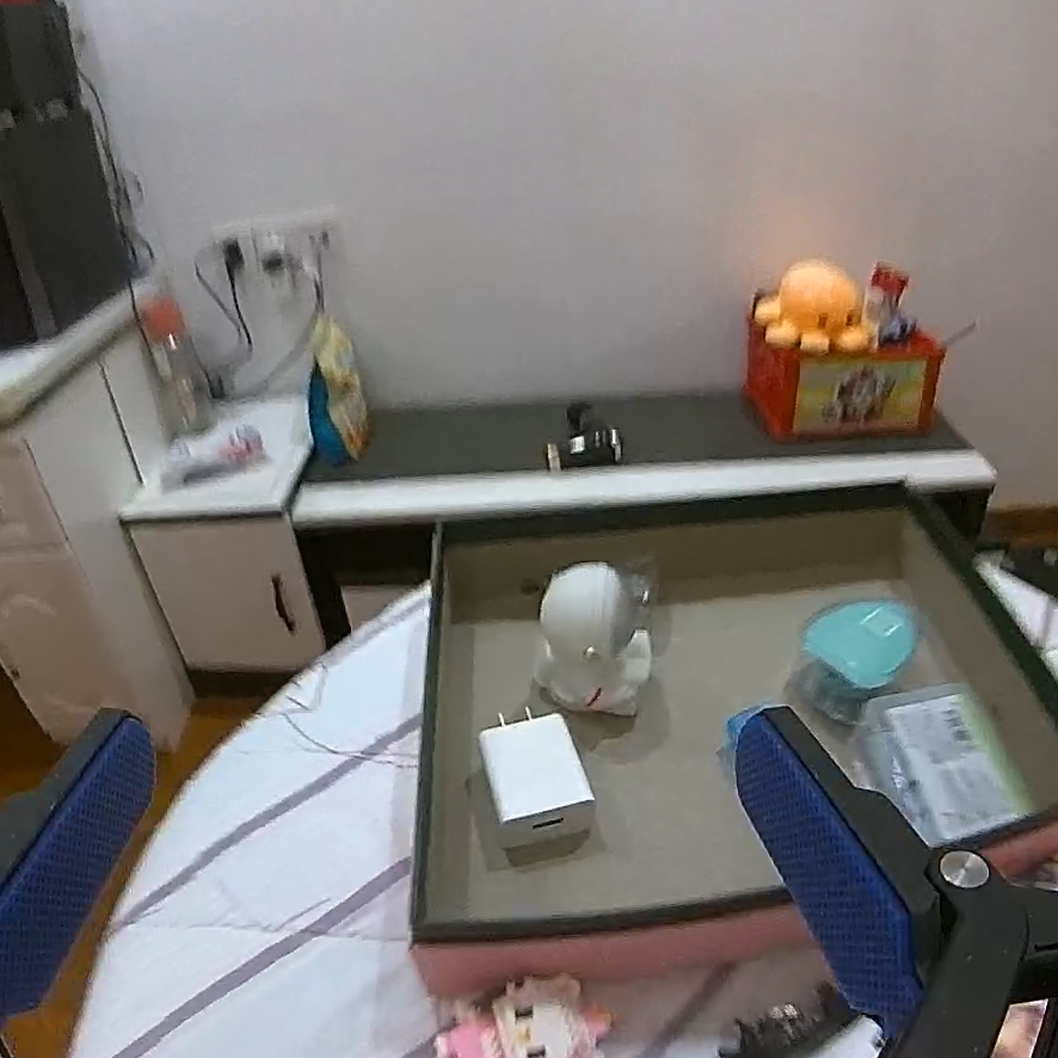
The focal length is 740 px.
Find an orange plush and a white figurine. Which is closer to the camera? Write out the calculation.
Orange plush: pixel (817, 303), depth: about 103.2 cm
White figurine: pixel (591, 659), depth: about 30.8 cm
Comparison: 30.8 < 103.2
Answer: white figurine
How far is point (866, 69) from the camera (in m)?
0.969
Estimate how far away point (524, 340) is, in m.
1.322
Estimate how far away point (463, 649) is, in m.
0.381
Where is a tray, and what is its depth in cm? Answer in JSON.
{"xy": [671, 880], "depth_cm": 25.2}
